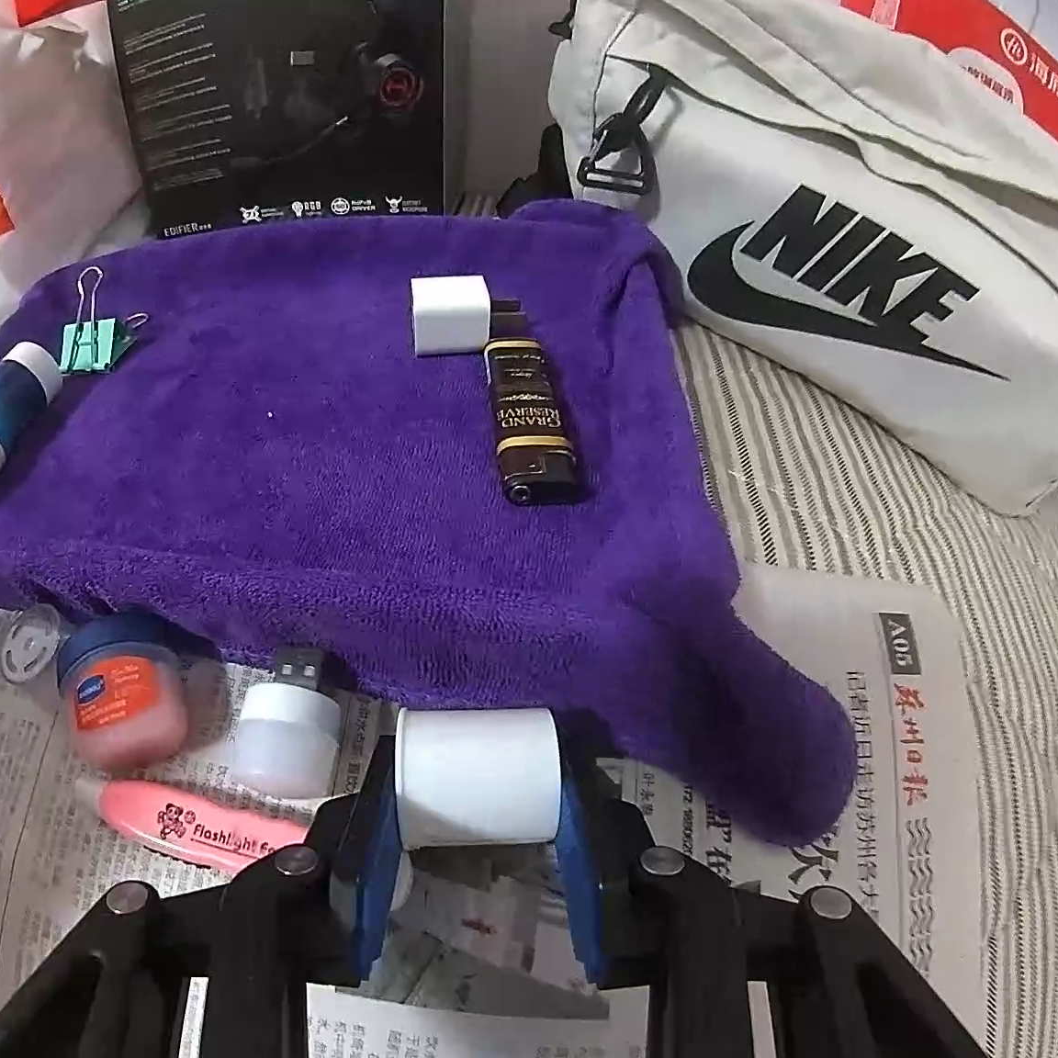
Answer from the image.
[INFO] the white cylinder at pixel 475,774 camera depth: 0.10 m
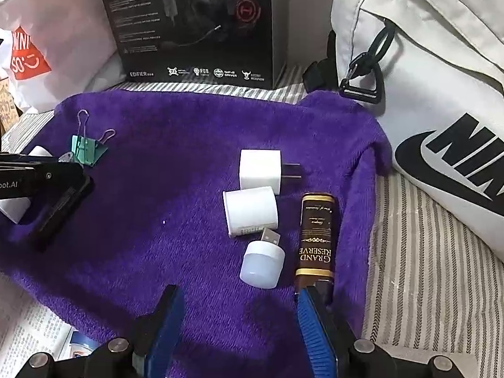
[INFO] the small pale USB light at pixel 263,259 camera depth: 0.15 m
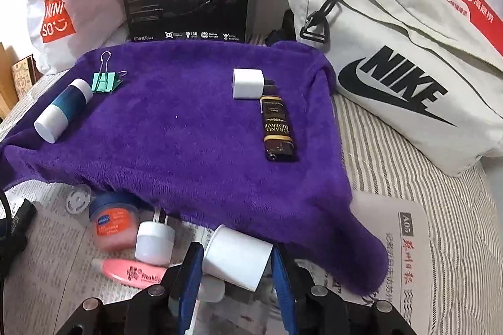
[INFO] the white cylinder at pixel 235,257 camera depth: 0.11 m
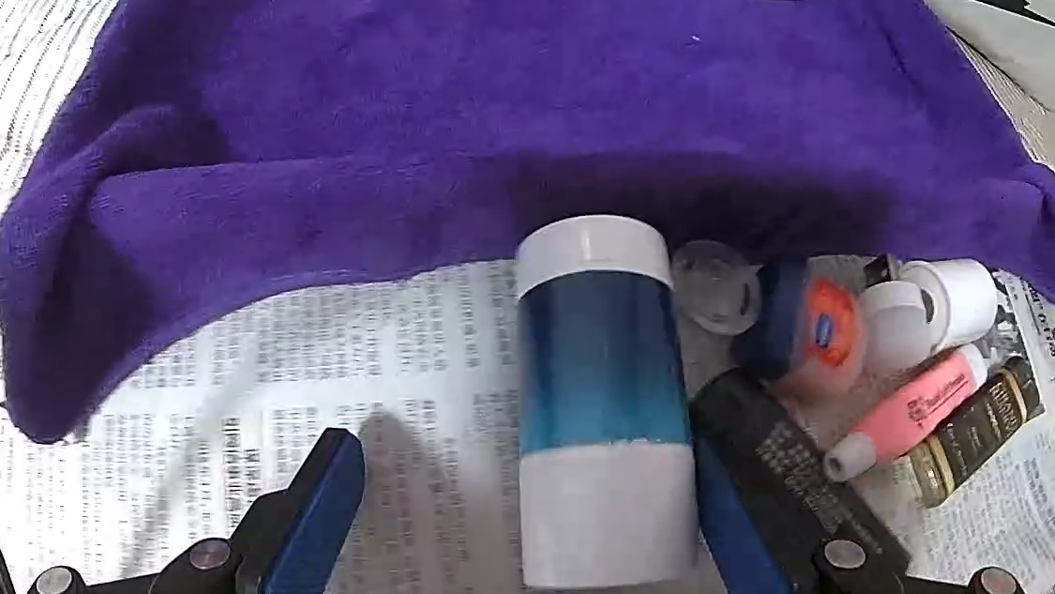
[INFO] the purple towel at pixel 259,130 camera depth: 0.15 m
